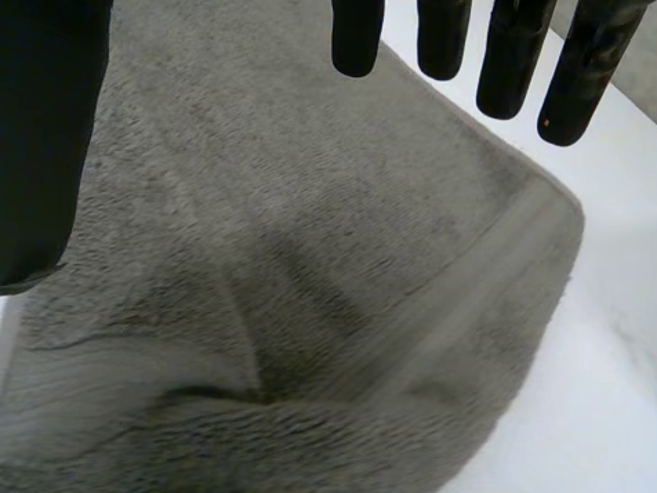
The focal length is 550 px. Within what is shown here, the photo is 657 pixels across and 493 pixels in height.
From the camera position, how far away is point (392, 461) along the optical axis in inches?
8.98

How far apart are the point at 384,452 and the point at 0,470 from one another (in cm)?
14.1

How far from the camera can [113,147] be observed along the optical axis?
27.4 cm

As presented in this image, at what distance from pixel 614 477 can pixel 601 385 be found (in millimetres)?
53

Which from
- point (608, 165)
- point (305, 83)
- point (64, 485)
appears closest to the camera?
point (64, 485)

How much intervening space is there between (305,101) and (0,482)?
0.867 ft

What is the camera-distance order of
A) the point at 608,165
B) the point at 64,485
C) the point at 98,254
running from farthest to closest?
the point at 608,165, the point at 98,254, the point at 64,485

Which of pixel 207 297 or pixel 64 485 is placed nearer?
pixel 64 485

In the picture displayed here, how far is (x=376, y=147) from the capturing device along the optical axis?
35.7 centimetres

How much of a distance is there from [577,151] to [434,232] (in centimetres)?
23.4

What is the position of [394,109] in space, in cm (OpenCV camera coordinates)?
(4.7, -9.8, 39.2)

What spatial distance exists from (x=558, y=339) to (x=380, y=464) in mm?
153

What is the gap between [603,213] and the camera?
43.4cm

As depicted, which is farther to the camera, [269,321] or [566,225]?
[566,225]

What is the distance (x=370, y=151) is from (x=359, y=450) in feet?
0.637

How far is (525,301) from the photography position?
32.6cm

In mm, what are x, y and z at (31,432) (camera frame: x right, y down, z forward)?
(-101, 63, 184)

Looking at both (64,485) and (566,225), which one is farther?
(566,225)

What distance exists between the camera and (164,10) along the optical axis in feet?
1.158

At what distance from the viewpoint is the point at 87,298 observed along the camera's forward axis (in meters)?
0.222

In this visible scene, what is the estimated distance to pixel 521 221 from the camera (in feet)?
1.223

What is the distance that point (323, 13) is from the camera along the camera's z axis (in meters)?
0.426

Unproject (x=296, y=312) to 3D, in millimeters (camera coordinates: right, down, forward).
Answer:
(-15, 31, 257)
